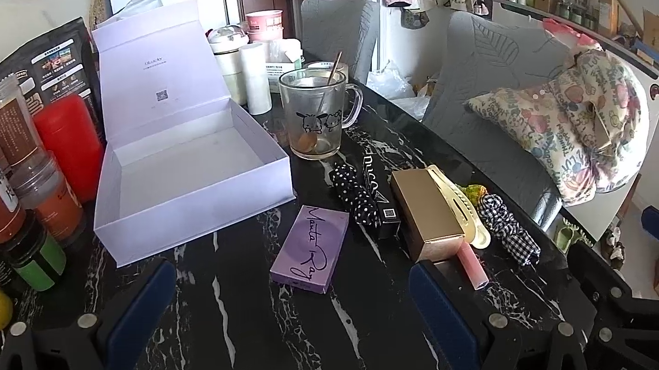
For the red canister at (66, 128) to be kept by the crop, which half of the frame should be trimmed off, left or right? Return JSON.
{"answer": "right"}
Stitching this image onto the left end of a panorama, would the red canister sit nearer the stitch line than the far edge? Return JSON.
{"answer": "no"}
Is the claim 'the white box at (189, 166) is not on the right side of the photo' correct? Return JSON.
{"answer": "yes"}
